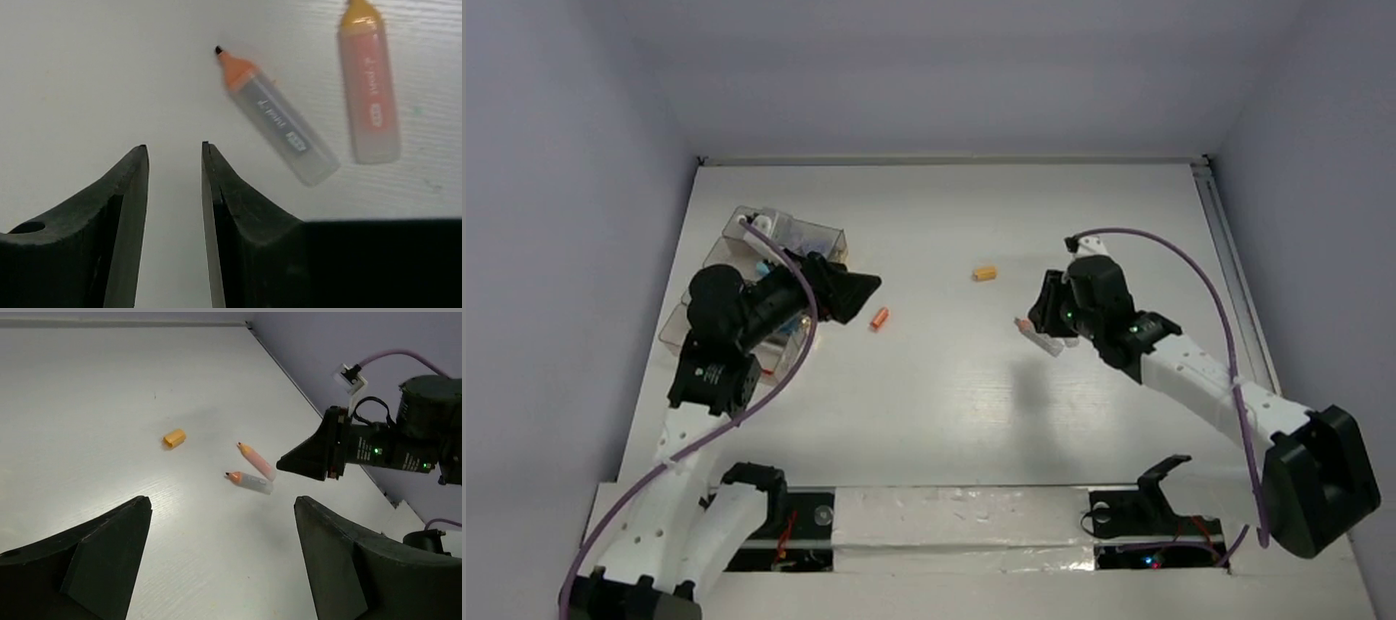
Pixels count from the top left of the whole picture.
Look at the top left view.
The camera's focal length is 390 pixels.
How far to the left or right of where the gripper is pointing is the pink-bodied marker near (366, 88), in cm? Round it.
The lateral shift required before the jaws line up with the pink-bodied marker near (366, 88) is 11 centimeters right.
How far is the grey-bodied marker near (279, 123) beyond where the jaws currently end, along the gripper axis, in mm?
The forward offset of the grey-bodied marker near (279, 123) from the gripper's fingertips along the gripper's axis is 58 millimeters.
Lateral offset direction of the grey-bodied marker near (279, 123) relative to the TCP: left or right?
Aligning the TCP with the grey-bodied marker near (279, 123) requires a shift to the right.
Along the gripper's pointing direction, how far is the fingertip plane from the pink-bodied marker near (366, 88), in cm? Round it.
The forward offset of the pink-bodied marker near (366, 88) from the gripper's fingertips along the gripper's axis is 6 centimeters.
